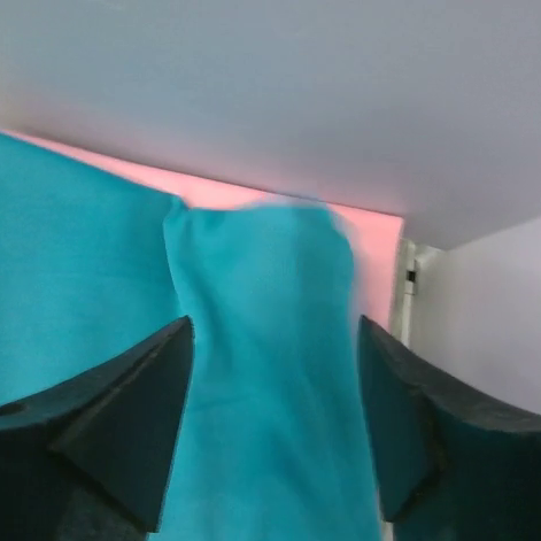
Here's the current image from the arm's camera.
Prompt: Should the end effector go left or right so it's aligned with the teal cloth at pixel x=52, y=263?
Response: left

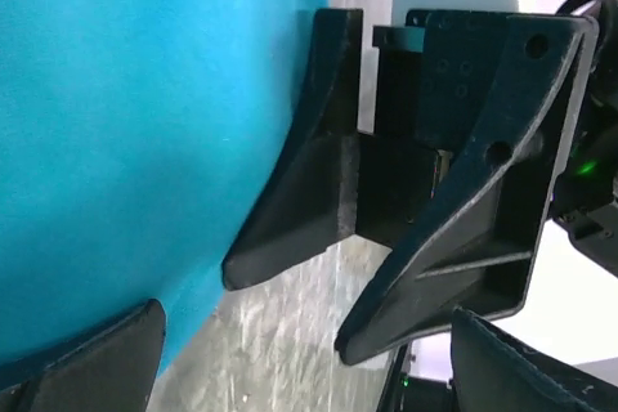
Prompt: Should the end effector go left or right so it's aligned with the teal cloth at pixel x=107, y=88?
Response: left

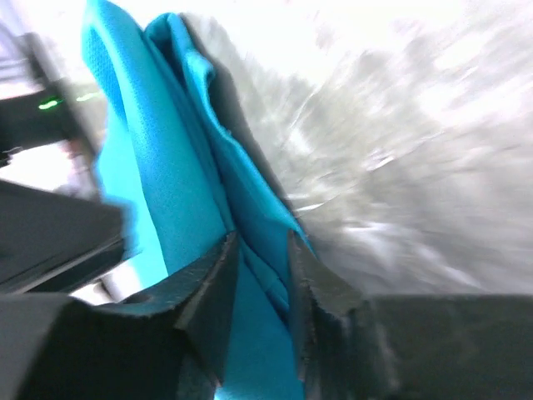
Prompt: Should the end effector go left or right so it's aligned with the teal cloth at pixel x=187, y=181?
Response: left

